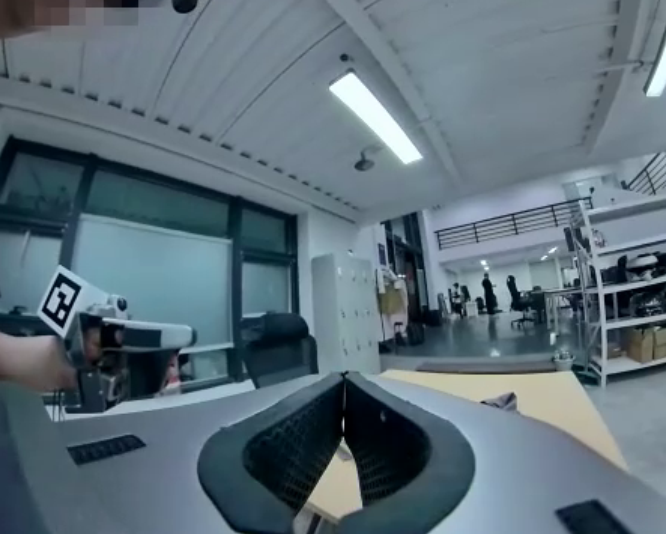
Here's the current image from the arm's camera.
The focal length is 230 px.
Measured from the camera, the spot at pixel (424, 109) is 157 cm away.
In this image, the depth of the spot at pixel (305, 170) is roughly 275 cm.
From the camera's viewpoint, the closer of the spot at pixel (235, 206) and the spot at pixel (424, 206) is the spot at pixel (235, 206).
